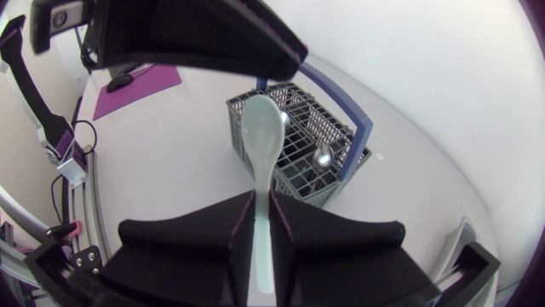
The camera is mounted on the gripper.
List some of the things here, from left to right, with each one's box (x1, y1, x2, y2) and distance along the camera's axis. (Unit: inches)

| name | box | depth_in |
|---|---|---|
| purple mouse pad | [93, 65, 181, 120] | 23.3 |
| black computer mouse | [106, 73, 134, 93] | 21.7 |
| metal spoon | [313, 144, 334, 174] | 9.3 |

